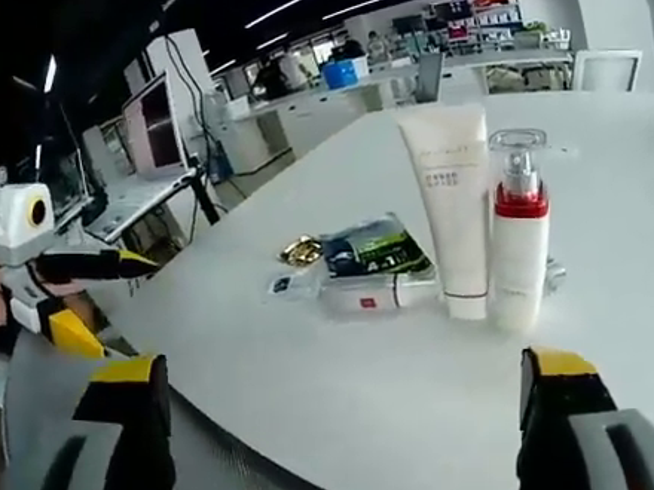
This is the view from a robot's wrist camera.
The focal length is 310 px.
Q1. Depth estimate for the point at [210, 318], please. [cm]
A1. 39.9 cm from the camera.

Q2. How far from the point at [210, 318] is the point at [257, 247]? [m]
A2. Around 0.168 m.

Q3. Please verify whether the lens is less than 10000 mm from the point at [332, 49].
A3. yes

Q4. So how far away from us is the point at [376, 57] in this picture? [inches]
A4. Around 191.1 in.

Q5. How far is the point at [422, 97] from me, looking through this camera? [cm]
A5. 196.7 cm from the camera.

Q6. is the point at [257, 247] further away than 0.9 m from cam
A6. no

